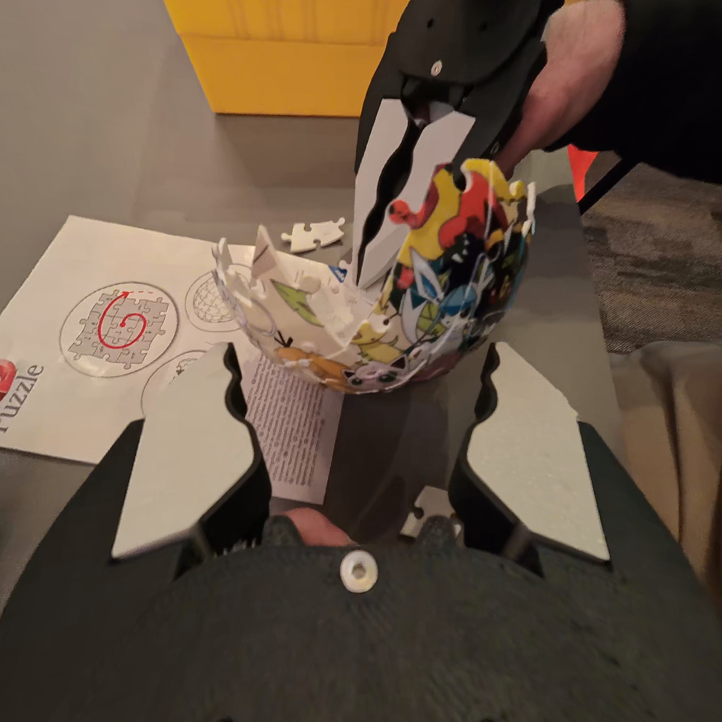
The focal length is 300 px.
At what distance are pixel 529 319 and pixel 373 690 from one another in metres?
0.217

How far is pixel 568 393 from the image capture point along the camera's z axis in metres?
0.191

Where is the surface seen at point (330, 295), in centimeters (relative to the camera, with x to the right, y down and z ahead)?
(-2.0, -4.3, 20.2)

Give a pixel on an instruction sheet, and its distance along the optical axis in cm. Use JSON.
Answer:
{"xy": [78, 254], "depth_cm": 19.9}

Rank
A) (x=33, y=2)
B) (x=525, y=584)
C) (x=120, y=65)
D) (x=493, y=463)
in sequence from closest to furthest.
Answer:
(x=525, y=584) → (x=493, y=463) → (x=120, y=65) → (x=33, y=2)

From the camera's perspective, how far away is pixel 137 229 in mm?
210

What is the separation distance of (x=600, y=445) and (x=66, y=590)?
112 mm

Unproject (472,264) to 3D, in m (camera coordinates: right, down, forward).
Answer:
(0.031, -0.027, 0.085)

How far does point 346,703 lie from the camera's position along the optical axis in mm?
37

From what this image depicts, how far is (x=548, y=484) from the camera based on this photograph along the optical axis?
0.066 m

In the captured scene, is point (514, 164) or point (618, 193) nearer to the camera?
point (514, 164)

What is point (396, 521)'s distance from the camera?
0.158 meters

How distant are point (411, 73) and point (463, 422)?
0.620ft

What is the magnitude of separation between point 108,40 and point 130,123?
11.8 centimetres

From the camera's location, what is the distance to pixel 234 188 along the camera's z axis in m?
0.229

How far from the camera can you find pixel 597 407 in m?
0.189

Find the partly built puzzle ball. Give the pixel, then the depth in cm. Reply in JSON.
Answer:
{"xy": [430, 312], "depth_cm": 8.9}

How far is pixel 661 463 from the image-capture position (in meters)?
0.205

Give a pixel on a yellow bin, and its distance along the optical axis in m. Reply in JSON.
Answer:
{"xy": [293, 70], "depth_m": 0.232}

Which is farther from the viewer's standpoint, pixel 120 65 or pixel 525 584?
pixel 120 65
